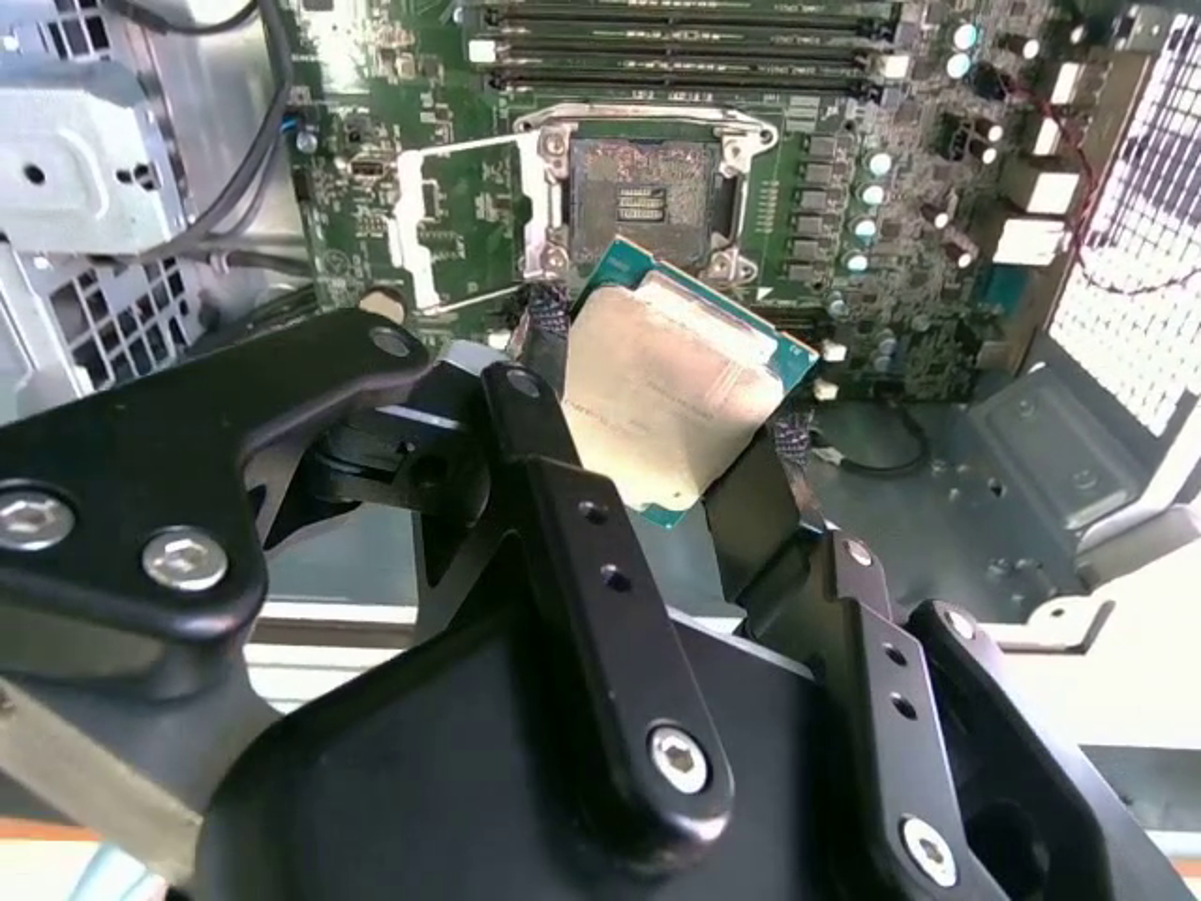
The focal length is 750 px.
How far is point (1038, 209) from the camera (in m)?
0.275
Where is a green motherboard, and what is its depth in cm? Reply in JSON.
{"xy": [802, 154], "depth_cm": 29.3}
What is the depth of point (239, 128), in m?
0.306
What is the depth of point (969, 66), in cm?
27.1
